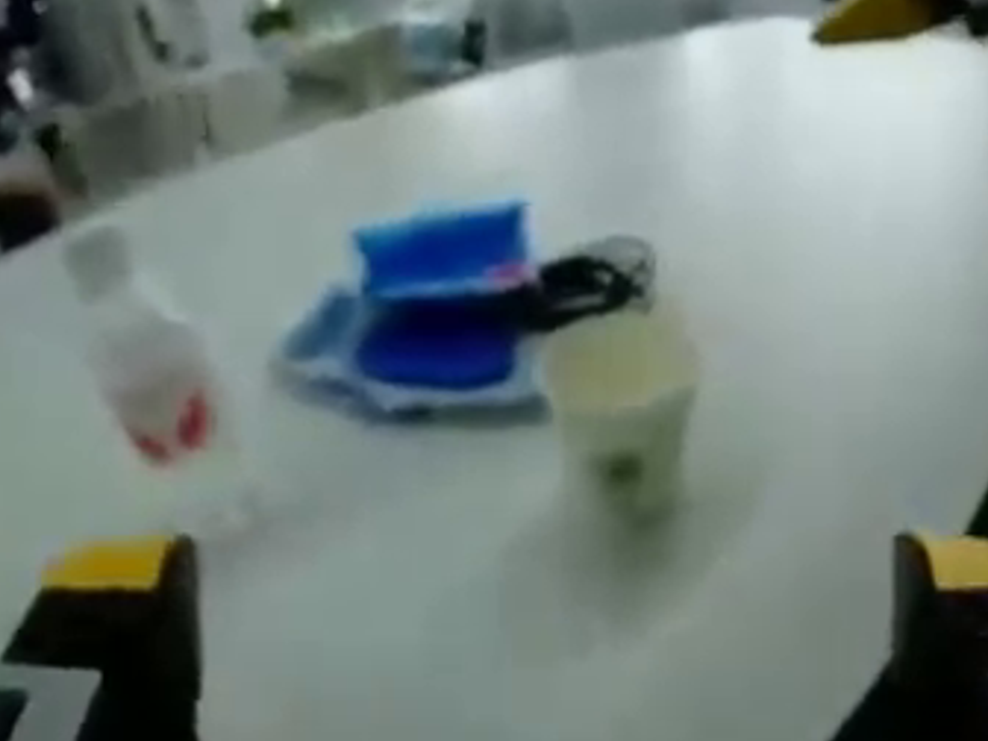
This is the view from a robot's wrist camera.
> If the paper cup is going to bump into the white cap at (95, 248) by moving sideways, it has to move which way in the picture, left or right?
left
> Which of the paper cup or the white cap at (95, 248) would come nearer the other if slid rightward in the camera's view?
the white cap
